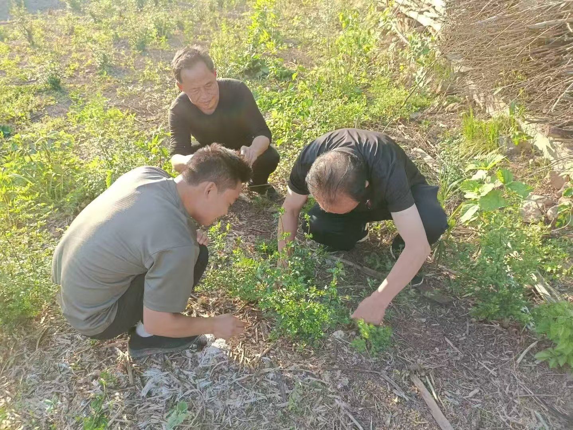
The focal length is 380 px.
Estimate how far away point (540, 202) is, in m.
3.242
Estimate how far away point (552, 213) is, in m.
3.119
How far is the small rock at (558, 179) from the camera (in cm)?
335.7
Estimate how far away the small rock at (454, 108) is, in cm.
445.7
